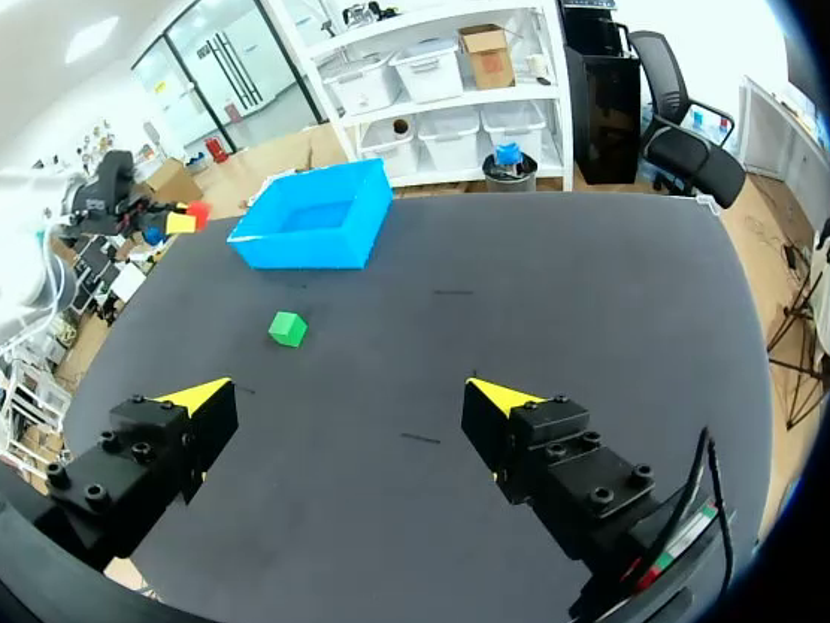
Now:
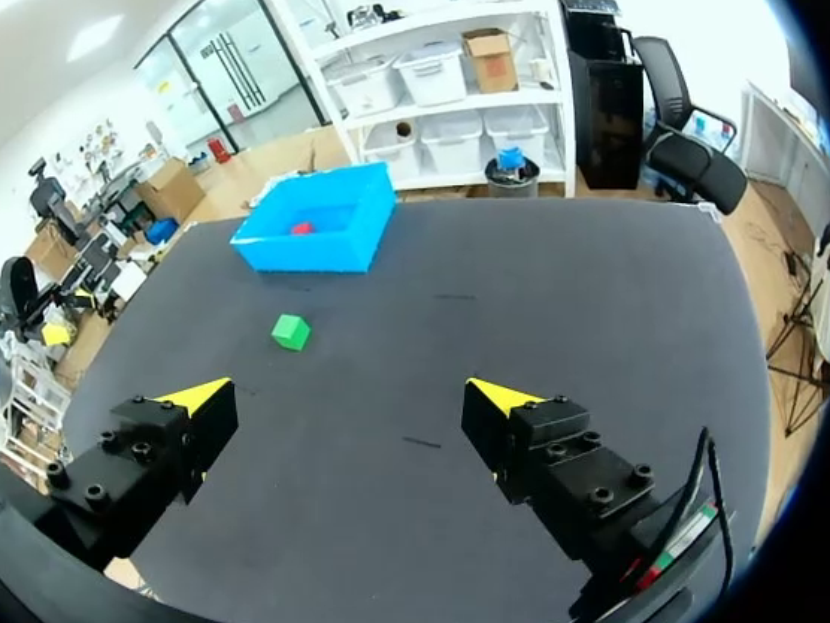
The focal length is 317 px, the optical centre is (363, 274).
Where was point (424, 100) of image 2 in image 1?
[421, 97]
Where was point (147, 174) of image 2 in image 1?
[144, 174]
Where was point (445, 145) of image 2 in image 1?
[442, 142]
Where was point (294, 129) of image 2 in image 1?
[291, 127]
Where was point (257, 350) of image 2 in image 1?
[255, 348]
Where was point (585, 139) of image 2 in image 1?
[583, 134]
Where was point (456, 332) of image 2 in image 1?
[453, 328]
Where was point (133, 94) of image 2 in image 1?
[130, 96]
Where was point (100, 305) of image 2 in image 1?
[100, 307]
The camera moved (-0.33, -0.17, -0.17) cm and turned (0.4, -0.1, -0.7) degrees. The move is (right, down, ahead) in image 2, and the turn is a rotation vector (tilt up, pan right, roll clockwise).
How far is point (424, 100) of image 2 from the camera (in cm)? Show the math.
Match in image 1: (421, 97)
Lens distortion: too large to triangulate
Depth by eye ≈ 121.1 cm
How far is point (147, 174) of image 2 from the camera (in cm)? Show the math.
Match in image 1: (144, 174)
Lens distortion: too large to triangulate
Depth by eye ≈ 289.8 cm
